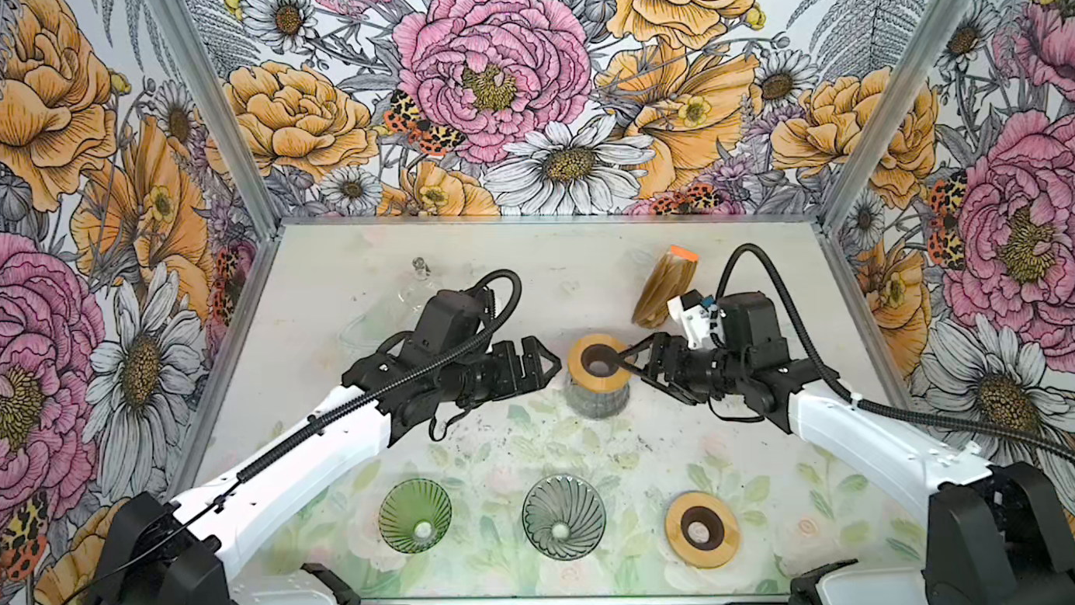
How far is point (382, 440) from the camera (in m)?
0.55
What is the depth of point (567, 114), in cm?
109.7
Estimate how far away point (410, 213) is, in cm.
128.5
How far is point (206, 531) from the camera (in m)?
0.42
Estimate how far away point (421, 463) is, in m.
0.91
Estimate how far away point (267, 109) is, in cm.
108.4
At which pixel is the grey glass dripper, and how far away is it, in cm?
(564, 517), 83.0 cm
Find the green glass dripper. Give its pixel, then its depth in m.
(416, 514), 0.818 m
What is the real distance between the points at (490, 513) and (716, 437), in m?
0.37
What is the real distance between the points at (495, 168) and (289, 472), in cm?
81.1
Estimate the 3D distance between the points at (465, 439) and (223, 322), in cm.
53.2
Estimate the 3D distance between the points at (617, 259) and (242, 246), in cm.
75.4
